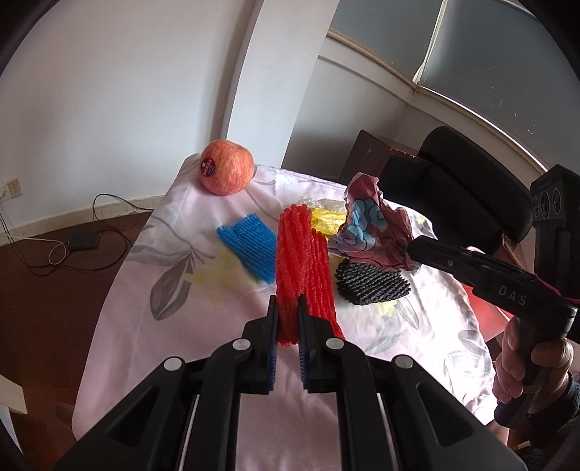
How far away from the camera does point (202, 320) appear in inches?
6.87

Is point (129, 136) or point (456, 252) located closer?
point (456, 252)

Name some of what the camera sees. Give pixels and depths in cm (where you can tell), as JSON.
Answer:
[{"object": "black chair", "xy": [464, 192], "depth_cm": 87.6}, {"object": "pink floral cloth", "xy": [174, 337], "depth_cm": 15.3}, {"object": "blue foam net", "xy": [250, 246]}, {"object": "wrapper", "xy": [373, 232], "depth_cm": 17.0}, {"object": "red foam net", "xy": [303, 261]}]

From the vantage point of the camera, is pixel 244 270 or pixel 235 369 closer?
pixel 235 369

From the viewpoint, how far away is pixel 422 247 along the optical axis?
0.151 meters

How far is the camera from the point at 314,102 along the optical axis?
39.47 inches

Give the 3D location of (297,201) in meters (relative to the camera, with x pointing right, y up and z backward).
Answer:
(0.015, 0.071, -0.354)

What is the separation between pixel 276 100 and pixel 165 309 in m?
0.801

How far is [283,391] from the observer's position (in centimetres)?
15.1

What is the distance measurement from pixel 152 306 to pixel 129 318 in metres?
0.025

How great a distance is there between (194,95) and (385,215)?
2.724 ft

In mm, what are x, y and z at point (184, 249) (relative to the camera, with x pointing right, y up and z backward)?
(-111, -4, -221)

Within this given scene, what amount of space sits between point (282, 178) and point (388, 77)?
1.257m

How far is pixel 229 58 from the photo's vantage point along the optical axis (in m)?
0.579

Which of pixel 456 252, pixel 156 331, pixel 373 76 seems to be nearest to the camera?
pixel 456 252

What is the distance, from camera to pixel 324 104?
103.1 centimetres

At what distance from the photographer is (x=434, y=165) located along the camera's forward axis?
988 mm

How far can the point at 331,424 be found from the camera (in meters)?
0.135
